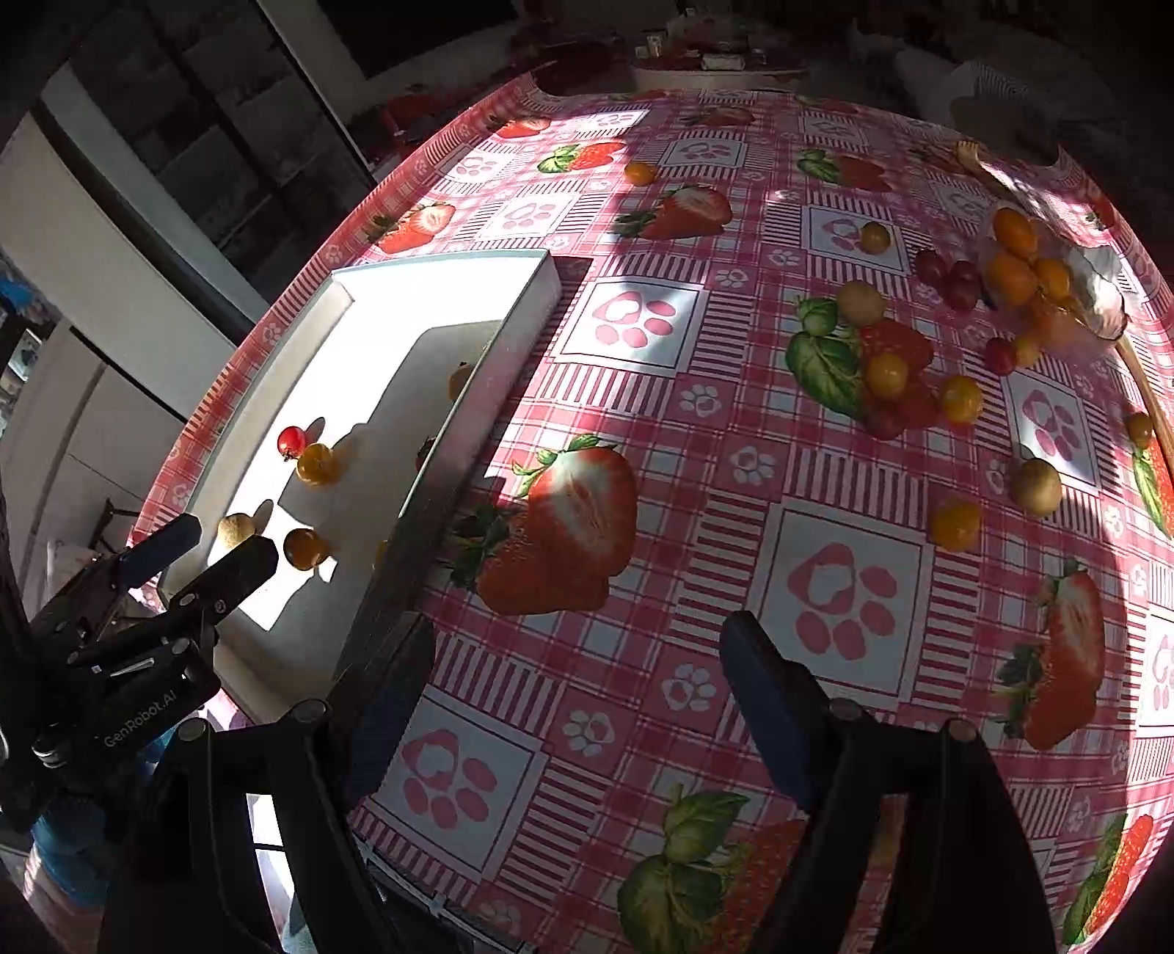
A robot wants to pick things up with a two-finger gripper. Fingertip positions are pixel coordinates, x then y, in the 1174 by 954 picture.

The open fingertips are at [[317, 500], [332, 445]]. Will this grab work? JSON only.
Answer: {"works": true}

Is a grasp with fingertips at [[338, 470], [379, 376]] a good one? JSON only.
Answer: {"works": false, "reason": "finger_hits_object"}

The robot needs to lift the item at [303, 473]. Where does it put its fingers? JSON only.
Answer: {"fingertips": [[305, 503], [347, 438]]}

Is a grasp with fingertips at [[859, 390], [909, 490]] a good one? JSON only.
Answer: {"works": false, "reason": "slips"}

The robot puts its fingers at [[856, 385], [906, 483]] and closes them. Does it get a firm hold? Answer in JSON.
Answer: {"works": false, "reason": "slips"}

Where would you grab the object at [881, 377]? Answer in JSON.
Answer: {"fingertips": [[845, 362], [921, 404]]}

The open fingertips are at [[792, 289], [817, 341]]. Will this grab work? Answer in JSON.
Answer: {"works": false, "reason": "misses"}

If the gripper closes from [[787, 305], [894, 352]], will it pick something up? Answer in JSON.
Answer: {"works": false, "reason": "slips"}

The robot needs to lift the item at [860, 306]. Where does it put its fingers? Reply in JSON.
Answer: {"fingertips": [[831, 280], [888, 352]]}

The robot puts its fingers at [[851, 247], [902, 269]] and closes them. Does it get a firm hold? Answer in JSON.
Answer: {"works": false, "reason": "slips"}

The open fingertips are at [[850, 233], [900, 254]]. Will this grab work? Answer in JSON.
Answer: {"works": true}

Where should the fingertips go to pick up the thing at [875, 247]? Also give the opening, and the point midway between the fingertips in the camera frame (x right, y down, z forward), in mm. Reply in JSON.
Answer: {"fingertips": [[845, 257], [902, 239]], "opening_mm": 62, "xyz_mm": [191, -162, 206]}

